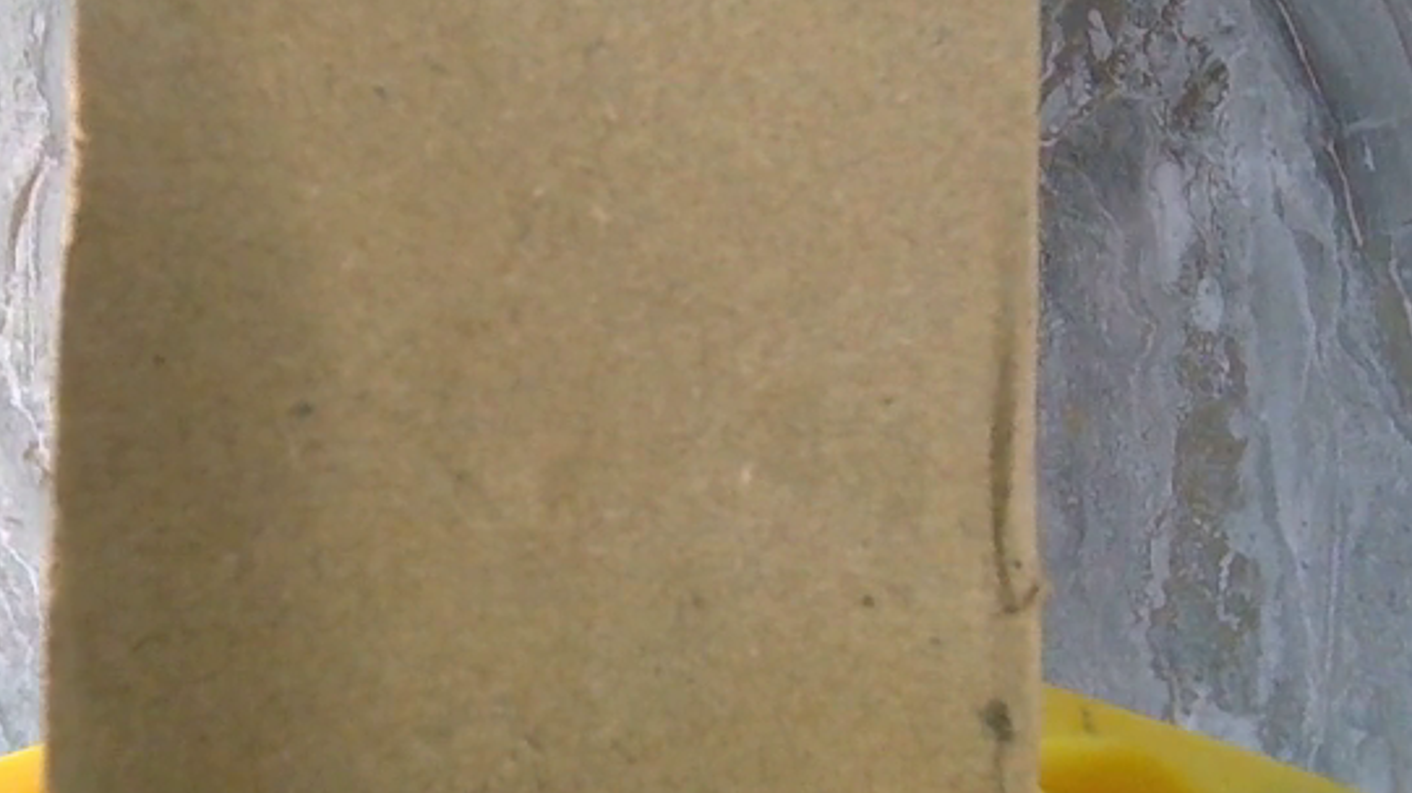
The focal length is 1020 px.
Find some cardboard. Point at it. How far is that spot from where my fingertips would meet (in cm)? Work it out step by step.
Where the fingertips would meet: pixel (597, 700), depth: about 9.3 cm
Cardboard: pixel (544, 546), depth: about 5.6 cm
Forward = object depth - fingertip depth = 5.6 - 9.3 = -3.7 cm
Right of the fingertips: about -0.3 cm
Down from the fingertips: about -2.3 cm
Total distance = sqrt(forward^2 + right^2 + down^2) = sqrt((-3.7)^2 + (-0.3)^2 + (-2.3)^2) = 4.4 cm
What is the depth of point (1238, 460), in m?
0.33
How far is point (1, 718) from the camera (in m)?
0.23
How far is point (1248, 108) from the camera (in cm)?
33.6
